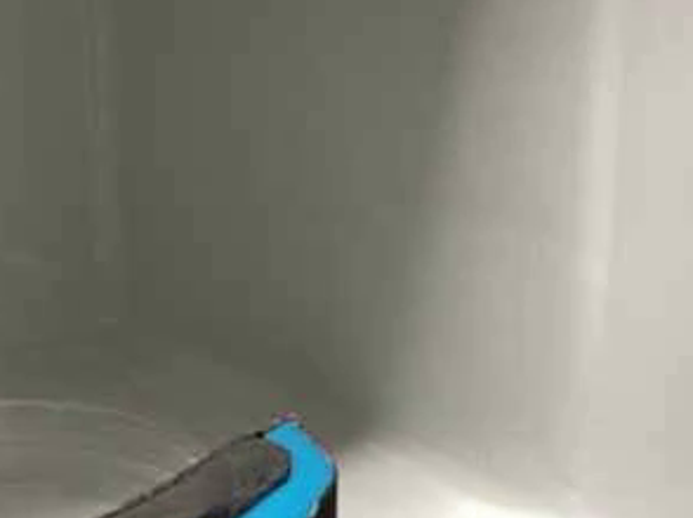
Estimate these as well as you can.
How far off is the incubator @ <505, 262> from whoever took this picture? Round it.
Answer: 23 cm
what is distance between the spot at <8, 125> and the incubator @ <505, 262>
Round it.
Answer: 22 cm
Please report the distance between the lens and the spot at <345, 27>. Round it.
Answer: 27 cm
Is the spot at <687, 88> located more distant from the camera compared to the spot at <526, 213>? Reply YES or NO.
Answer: NO
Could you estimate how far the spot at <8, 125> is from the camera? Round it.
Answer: 37 cm
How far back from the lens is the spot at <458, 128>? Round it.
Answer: 24 cm
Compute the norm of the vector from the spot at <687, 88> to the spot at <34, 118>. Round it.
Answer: 25 cm
